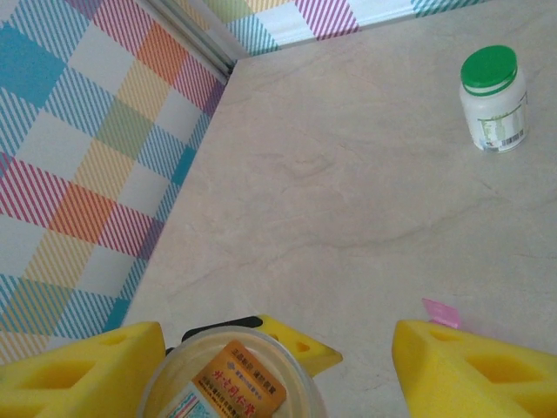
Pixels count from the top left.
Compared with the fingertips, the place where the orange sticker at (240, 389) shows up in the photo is lower.
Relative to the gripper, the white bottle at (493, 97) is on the right.
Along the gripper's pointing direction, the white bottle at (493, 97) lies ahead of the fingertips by 23.0 cm.
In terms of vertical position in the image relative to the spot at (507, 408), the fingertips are further up.
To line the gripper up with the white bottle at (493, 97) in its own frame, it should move 18.2 cm right and 3.1 cm up.
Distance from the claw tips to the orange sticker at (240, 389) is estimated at 1.7 cm.
